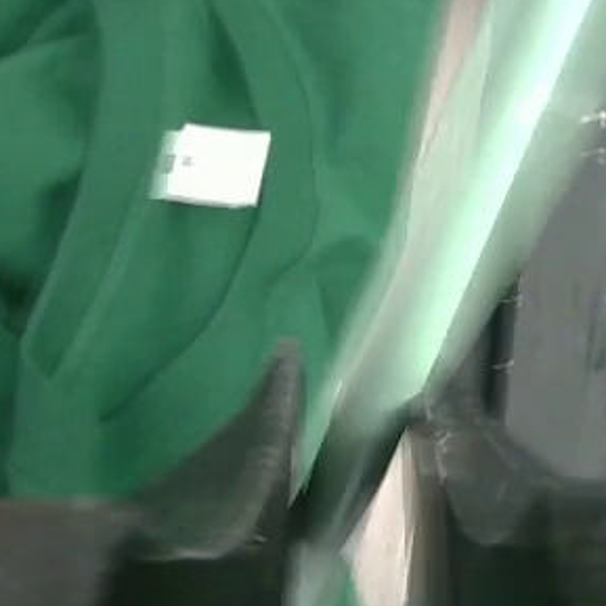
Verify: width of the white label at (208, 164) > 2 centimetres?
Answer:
yes
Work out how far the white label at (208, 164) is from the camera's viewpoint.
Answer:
approximately 28.2 centimetres
